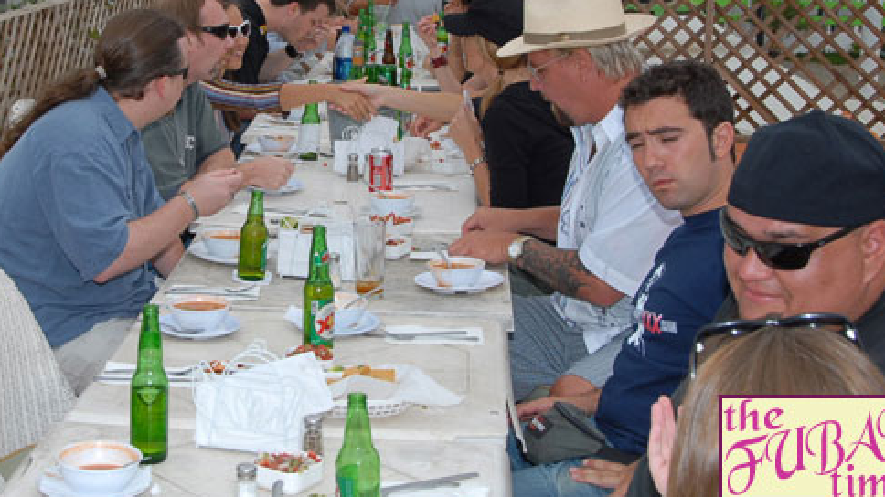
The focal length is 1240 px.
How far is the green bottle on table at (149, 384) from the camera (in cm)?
216.4
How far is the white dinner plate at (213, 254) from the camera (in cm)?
339.7
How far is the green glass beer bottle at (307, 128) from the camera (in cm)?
488.3
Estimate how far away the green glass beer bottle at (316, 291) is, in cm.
262.3
